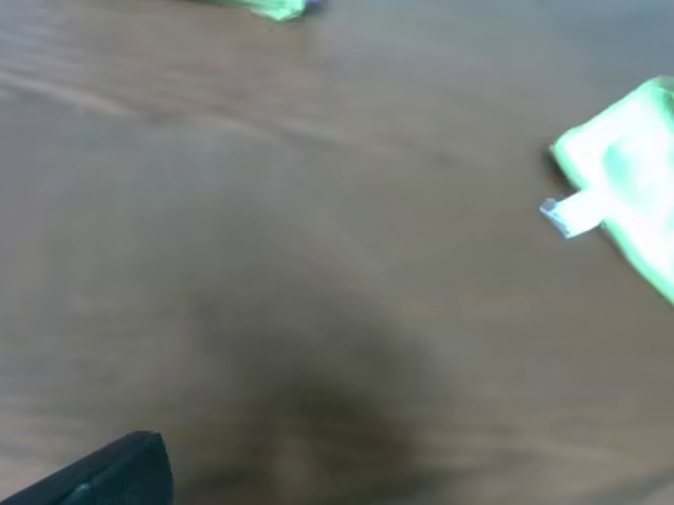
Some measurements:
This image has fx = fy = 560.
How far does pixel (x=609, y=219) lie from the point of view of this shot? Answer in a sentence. I'd estimate 0.340 meters.
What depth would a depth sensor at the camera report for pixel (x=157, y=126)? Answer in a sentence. The camera is 0.307 meters from pixel (x=157, y=126).
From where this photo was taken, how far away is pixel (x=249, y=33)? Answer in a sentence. It's roughly 0.371 meters from the lens.
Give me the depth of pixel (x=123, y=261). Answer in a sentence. The depth is 0.256 meters.
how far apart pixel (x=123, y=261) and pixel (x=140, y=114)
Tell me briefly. Estimated: 0.092 meters.
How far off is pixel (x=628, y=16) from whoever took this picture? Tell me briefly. 0.530 meters or so.
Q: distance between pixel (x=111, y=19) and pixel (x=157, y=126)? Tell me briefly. Around 0.090 meters.
